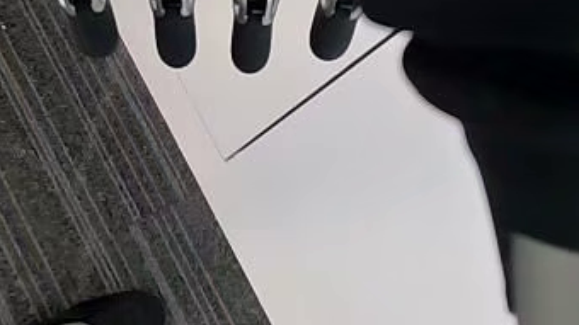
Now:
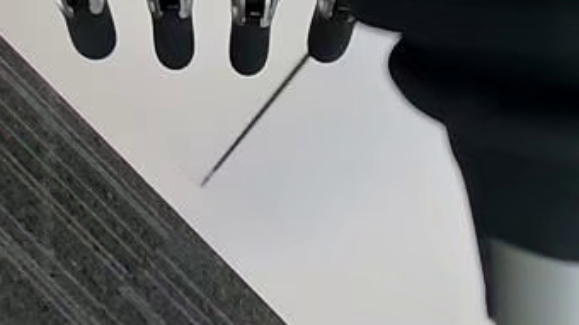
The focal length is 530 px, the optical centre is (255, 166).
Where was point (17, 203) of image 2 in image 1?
[68, 130]
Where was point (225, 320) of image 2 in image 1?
[209, 283]
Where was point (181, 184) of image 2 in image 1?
[208, 155]
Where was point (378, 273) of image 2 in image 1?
[348, 268]
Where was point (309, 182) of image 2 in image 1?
[314, 178]
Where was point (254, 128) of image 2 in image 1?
[284, 122]
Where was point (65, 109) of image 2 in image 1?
[129, 64]
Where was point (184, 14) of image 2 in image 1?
on the gripper
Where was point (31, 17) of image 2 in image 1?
out of view
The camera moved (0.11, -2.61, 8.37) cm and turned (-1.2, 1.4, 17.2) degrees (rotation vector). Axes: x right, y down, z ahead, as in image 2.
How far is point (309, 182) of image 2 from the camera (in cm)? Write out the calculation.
Match in image 1: (314, 178)
Lens distortion: small
Corrected for the turn = (314, 178) rotated by (1.2, -1.4, -17.2) degrees = (300, 151)
Parallax in y = 151 - 182 = -31 px
Pixels from centre = 151 - 166 = -15 px
Depth = (focal length * move down - pixels from centre * move ahead) / parallax = (530 * (-2.61) - (-15) * 8.37) / (-31) = (-1383.3 - (-125.55)) / (-31) = -1257.75 / (-31) = 40.6 cm
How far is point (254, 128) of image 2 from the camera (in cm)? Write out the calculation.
Match in image 1: (284, 122)
Lens distortion: small
Corrected for the turn = (284, 122) rotated by (1.2, -1.4, -17.2) degrees = (255, 106)
Parallax in y = 106 - 128 = -22 px
Pixels from centre = 106 - 166 = -60 px
Depth = (focal length * move down - pixels from centre * move ahead) / parallax = (530 * (-2.61) - (-60) * 8.37) / (-22) = (-1383.3 - (-502.2)) / (-22) = -881.1 / (-22) = 40.1 cm
